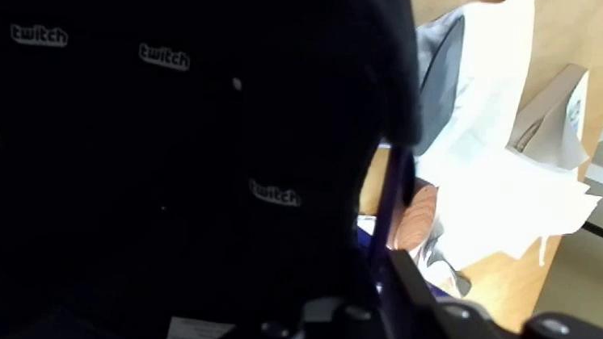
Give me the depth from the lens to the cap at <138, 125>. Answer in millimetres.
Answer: Depth: 252 mm.
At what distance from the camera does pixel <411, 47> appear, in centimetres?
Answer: Somewhere near 14.1 cm.
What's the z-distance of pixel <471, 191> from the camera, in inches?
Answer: Somewhere near 22.4 in.
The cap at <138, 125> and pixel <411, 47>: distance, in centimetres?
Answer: My estimate is 14.6 cm.
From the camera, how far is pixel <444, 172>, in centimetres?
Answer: Close to 52.7 cm.
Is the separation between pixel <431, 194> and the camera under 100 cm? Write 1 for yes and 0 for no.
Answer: 1
